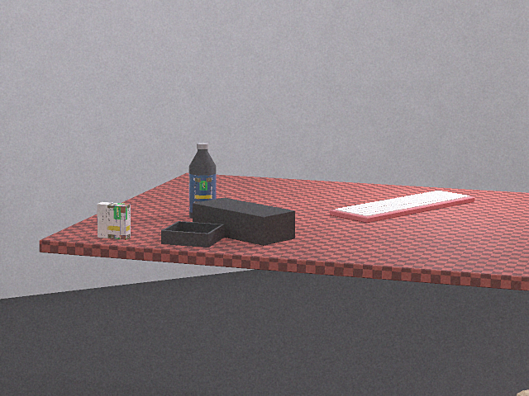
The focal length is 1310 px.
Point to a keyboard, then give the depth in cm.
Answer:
(401, 206), 339.8 cm

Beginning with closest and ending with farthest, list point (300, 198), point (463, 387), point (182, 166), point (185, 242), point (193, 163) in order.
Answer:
1. point (185, 242)
2. point (193, 163)
3. point (300, 198)
4. point (463, 387)
5. point (182, 166)

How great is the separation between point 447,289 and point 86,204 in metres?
1.591

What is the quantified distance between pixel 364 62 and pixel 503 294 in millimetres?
1280

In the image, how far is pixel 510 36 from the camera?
21.065ft

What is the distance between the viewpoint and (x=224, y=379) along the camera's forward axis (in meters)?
4.423

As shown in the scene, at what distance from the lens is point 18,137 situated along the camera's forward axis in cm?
533.8

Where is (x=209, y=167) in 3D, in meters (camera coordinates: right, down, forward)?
(-0.138, -0.078, 3.280)

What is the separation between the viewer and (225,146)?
578.7 cm

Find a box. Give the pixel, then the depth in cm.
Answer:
(113, 220), 305.3 cm

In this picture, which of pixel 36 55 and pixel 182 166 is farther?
pixel 182 166

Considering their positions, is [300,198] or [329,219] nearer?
[329,219]

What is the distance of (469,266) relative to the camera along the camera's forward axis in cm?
282.7

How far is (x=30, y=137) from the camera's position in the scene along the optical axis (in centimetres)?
536.2

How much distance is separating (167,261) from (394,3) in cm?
338.9

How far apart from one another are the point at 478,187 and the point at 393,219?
10.648 ft

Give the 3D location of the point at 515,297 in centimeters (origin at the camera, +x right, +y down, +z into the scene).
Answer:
(105.9, 42.0, 551.8)

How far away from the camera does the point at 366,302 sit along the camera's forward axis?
5417 mm

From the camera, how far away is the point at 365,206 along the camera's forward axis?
11.133 feet
